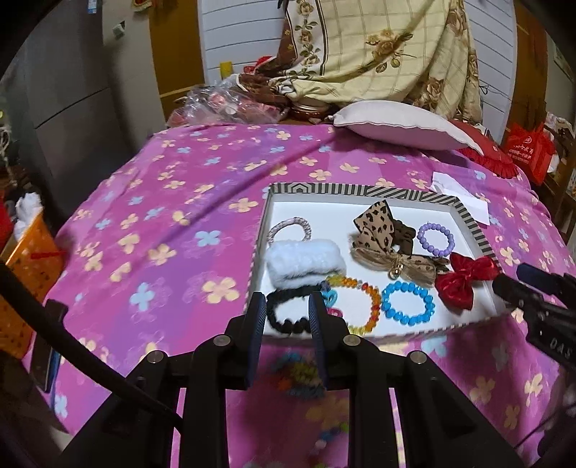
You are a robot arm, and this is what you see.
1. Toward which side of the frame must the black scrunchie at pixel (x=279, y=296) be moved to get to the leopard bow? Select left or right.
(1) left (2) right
2
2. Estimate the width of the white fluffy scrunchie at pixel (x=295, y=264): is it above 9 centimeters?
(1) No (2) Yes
1
